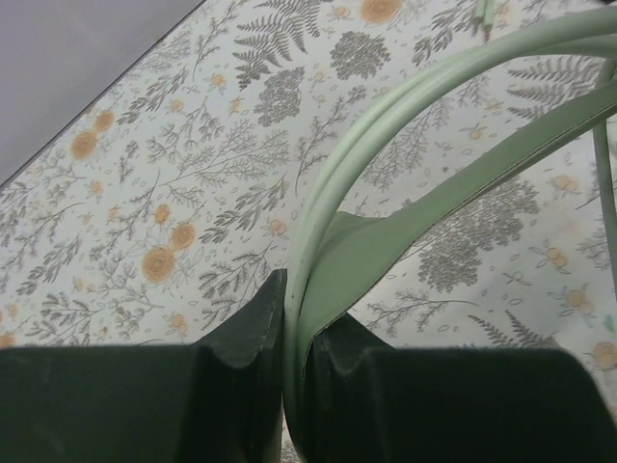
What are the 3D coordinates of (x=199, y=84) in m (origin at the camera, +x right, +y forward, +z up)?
(-0.119, 0.441, 0.176)

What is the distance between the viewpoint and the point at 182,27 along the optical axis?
0.469 meters

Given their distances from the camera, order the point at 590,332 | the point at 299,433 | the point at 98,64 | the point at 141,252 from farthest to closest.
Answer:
the point at 98,64 → the point at 141,252 → the point at 590,332 → the point at 299,433

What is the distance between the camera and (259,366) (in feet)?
0.201

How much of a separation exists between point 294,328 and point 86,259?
412mm

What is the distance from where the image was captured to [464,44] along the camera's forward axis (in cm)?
35.8

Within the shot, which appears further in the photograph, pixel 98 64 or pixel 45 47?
pixel 98 64

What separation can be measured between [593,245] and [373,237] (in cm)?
27.9

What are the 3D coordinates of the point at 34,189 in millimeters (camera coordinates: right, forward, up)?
(-345, 483, 59)

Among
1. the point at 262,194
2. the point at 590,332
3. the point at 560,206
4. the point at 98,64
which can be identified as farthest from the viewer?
the point at 98,64

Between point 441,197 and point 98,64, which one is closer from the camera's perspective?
point 441,197

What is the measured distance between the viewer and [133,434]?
29 mm

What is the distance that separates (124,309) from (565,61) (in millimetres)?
486

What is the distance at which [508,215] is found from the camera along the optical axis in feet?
1.030

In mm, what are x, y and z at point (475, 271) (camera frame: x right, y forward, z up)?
(145, 312, -30)

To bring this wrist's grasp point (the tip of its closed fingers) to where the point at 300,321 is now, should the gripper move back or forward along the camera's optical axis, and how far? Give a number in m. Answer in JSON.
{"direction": "back", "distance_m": 0.048}

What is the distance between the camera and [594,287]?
28.5cm

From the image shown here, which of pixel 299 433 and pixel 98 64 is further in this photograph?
pixel 98 64

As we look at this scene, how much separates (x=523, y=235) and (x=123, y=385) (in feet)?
1.112

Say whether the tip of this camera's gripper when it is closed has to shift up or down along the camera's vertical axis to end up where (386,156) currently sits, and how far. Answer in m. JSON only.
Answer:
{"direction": "up", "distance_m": 0.092}

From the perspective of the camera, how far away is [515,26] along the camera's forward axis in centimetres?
34.7

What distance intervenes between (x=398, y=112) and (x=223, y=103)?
366mm

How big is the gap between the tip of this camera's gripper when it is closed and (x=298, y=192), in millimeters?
232

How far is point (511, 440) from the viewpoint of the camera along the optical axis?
0.029 metres

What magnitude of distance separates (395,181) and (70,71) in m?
0.423

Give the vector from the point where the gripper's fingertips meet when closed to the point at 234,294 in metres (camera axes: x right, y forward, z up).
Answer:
(-0.063, 0.219, -0.040)

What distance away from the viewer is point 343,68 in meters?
0.390
